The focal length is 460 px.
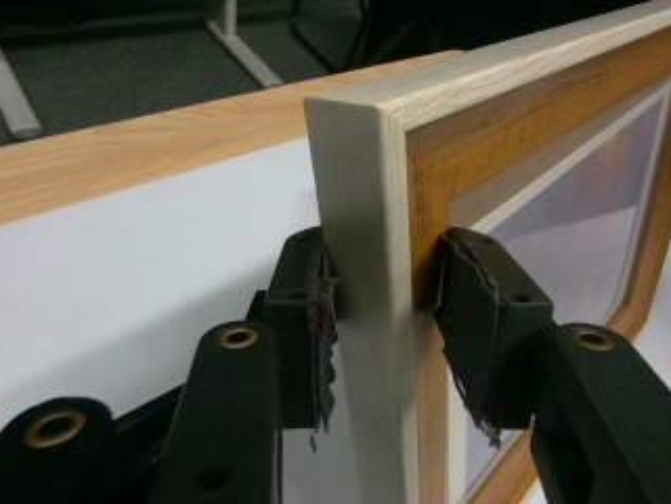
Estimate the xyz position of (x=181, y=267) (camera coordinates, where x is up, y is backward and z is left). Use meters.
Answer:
(-0.009, -0.273, 0.091)

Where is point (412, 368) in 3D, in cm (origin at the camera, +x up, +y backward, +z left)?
(-2.4, -9.4, -1.6)

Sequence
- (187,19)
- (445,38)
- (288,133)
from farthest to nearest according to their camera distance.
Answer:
(187,19) → (445,38) → (288,133)

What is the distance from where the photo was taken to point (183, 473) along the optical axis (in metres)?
0.050

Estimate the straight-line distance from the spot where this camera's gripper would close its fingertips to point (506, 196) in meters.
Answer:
0.045

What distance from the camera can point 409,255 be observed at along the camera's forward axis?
0.089 meters

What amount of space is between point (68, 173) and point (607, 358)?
361mm

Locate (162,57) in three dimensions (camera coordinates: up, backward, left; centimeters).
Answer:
(67.9, -160.0, 60.4)

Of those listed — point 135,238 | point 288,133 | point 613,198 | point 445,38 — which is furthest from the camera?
point 445,38

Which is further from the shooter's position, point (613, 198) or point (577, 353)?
point (613, 198)

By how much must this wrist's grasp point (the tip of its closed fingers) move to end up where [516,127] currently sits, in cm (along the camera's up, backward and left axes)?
(3.5, -0.8, -3.6)

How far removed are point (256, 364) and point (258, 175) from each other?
0.287m

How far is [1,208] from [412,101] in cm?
31.9

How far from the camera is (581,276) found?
21.2cm

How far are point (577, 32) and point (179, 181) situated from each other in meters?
0.260

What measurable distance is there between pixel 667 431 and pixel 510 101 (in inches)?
3.22

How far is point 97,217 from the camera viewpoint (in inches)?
11.27

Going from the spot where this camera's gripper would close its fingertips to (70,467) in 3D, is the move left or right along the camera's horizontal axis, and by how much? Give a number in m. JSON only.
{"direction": "left", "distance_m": 0.043}

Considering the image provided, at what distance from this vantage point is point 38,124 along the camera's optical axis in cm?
120.2

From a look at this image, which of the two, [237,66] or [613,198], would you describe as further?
[237,66]

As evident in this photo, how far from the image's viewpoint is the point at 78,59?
149.1 cm

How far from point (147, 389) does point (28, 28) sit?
1.797m

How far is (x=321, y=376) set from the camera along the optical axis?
0.267 ft

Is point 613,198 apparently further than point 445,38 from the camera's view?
No

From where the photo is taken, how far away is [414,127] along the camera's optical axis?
81mm

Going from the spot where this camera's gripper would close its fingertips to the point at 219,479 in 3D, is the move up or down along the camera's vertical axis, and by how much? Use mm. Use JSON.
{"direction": "down", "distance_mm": 23}

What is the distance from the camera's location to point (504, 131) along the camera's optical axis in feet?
0.372
